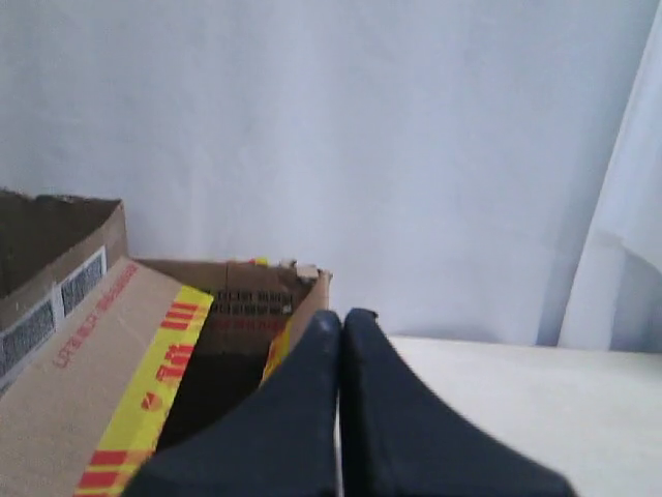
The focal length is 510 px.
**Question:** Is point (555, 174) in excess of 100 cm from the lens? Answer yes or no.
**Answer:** no

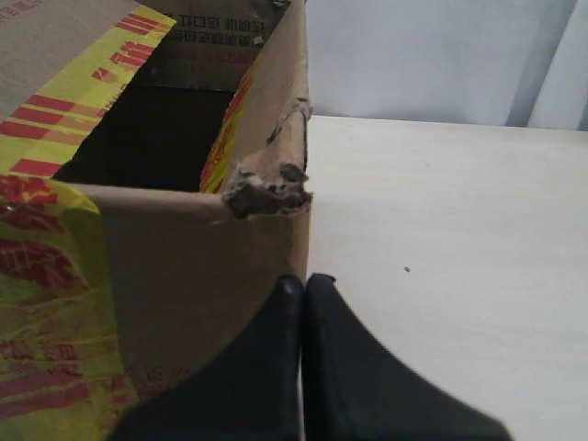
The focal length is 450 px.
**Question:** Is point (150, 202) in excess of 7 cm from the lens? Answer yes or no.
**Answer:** yes

